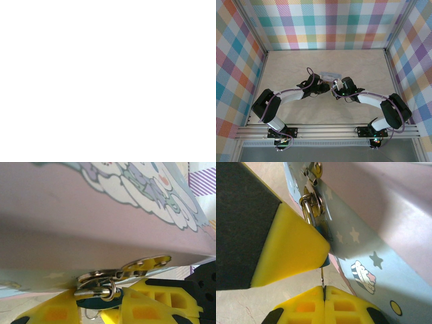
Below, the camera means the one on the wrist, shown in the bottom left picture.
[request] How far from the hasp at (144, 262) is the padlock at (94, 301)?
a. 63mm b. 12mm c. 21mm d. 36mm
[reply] d. 36mm
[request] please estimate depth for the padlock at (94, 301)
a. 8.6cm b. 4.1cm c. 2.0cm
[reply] a. 8.6cm
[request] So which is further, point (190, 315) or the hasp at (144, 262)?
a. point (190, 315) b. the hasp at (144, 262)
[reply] a. point (190, 315)
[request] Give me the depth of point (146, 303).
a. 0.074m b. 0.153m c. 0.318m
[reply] a. 0.074m
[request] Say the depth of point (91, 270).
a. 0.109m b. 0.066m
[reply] b. 0.066m
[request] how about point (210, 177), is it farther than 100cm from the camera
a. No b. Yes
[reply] a. No
